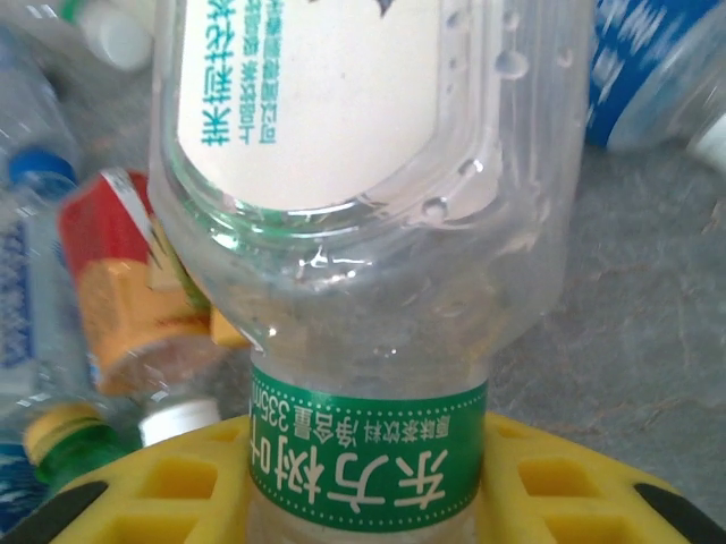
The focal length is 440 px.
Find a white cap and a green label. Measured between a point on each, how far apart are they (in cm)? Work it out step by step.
White cap: pixel (183, 418), depth ≈ 17.9 cm
Green label: pixel (348, 464), depth ≈ 6.1 cm
Gap across the image ≈ 8.0 cm
Depth gap = 17.9 − 6.1 = 11.8 cm
Distance = √(gap across the image² + depth gap²) = √(8.0² + 11.8²) = 14.3 cm
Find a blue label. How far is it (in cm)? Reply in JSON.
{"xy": [636, 31], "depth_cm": 12.9}
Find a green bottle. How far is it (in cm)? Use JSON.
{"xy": [69, 442], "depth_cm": 19.5}
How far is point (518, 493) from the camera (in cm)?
6.1
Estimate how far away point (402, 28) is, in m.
0.057
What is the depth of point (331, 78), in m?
0.058
